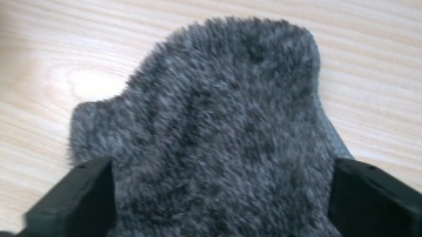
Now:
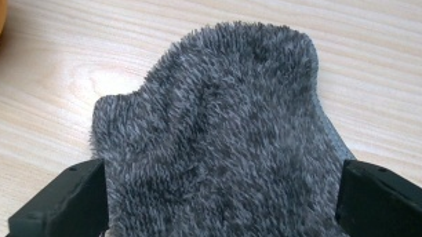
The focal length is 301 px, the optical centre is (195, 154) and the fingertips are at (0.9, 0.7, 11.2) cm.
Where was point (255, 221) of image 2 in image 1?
out of view
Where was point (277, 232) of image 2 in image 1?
out of view
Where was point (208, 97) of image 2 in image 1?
[198, 106]
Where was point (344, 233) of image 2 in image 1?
out of view
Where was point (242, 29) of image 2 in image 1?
[235, 26]
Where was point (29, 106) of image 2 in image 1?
[0, 114]
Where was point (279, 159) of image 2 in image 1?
[278, 176]
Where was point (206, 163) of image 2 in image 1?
[198, 180]
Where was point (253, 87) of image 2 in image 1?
[248, 93]
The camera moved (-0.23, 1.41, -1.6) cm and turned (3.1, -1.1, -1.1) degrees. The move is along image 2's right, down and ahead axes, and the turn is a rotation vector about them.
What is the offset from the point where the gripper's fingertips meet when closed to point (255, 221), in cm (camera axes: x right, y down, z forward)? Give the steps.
In image 1: out of view, so can't triangulate
Depth by eye ≈ 13.1 cm
Right of the camera = (x - centre x) · depth / focal length = (255 - 195) · 13.1 / 301 = 2.6 cm
Down from the camera = (y - centre y) · depth / focal length = (221 - 154) · 13.1 / 301 = 2.9 cm
From the fingertips = (right, down, depth) - fingertips = (2.6, 2.9, 13.1) - (0.9, 0.7, 11.2) = (1.7, 2.2, 1.9) cm
Would closing now pinch that exact spot? no
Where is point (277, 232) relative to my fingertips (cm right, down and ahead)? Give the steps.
In image 1: out of view, so can't triangulate
Depth by eye ≈ 12.9 cm
Right of the camera = (x - centre x) · depth / focal length = (277 - 195) · 12.9 / 301 = 3.5 cm
Down from the camera = (y - centre y) · depth / focal length = (232 - 154) · 12.9 / 301 = 3.3 cm
From the fingertips = (right, down, depth) - fingertips = (3.5, 3.3, 12.9) - (0.9, 0.7, 11.2) = (2.6, 2.6, 1.7) cm
Would closing now pinch that exact spot? no
